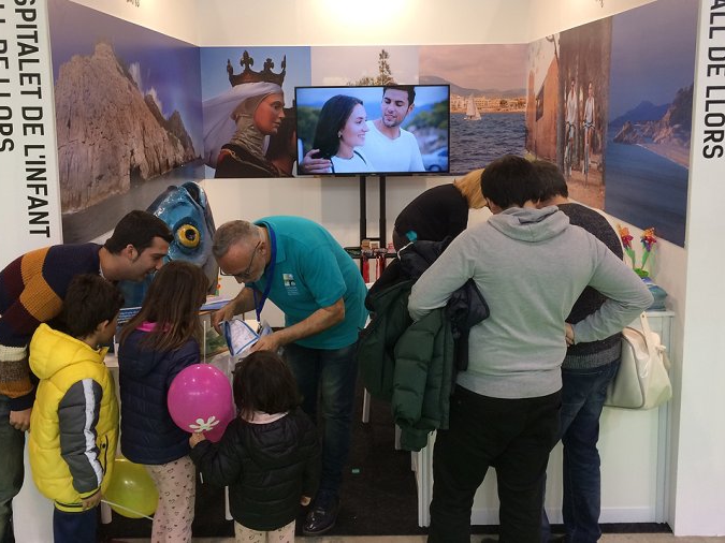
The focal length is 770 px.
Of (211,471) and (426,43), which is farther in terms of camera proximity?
(426,43)

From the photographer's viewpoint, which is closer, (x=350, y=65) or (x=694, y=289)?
(x=694, y=289)

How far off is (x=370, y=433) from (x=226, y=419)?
1.76 metres

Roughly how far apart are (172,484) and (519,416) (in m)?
1.14

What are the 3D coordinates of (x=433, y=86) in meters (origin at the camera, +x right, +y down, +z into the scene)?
(0.48, -1.25, 5.23)

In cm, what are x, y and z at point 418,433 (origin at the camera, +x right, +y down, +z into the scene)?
(16, 47, 227)

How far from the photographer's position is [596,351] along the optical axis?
256 cm

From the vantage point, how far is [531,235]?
2067mm

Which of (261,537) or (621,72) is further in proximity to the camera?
(621,72)

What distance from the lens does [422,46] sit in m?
5.59

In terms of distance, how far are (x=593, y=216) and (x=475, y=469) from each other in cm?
87

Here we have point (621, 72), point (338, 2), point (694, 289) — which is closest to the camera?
point (694, 289)

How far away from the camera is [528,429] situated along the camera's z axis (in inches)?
89.2

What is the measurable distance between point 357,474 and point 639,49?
2.23 meters

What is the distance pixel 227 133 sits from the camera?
18.3ft

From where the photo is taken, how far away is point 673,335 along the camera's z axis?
290 centimetres

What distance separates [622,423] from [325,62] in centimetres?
358

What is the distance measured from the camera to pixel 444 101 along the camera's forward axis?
207 inches

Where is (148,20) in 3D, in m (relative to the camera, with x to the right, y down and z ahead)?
(-1.13, -1.33, 4.08)

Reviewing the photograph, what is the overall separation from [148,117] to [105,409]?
2.08 m

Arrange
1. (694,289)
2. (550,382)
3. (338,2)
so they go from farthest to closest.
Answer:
(338,2)
(694,289)
(550,382)

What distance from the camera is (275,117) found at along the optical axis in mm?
5580

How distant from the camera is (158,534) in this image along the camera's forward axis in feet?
8.57
